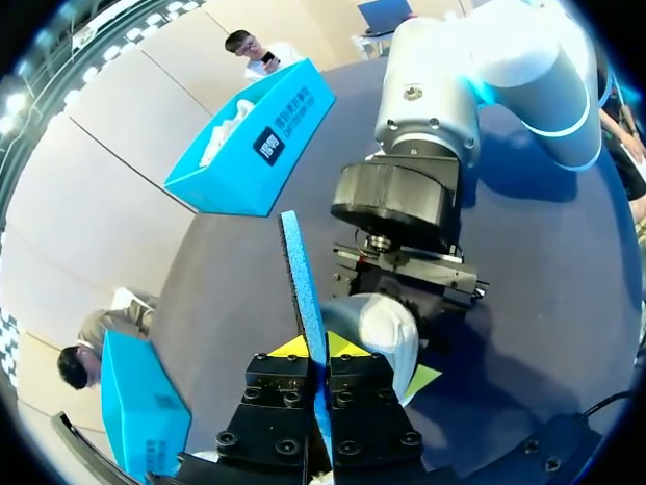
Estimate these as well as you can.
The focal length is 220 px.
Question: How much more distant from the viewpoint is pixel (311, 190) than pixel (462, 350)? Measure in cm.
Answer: Estimated 19.4 centimetres.

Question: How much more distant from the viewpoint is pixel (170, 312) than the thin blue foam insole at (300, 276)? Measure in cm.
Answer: Estimated 32.3 centimetres.

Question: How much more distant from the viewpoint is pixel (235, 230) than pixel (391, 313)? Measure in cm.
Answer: Estimated 28.9 centimetres.

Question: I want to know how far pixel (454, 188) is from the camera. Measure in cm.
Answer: Its depth is about 11.5 centimetres.

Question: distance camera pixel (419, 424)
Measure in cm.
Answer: Somewhere near 13.9 centimetres.

